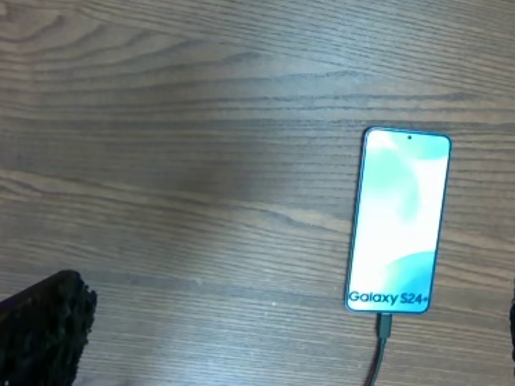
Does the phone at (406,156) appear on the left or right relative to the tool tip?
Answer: Right.
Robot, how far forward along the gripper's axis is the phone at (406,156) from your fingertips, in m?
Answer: ~0.258 m.
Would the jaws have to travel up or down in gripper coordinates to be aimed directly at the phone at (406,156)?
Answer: Down.
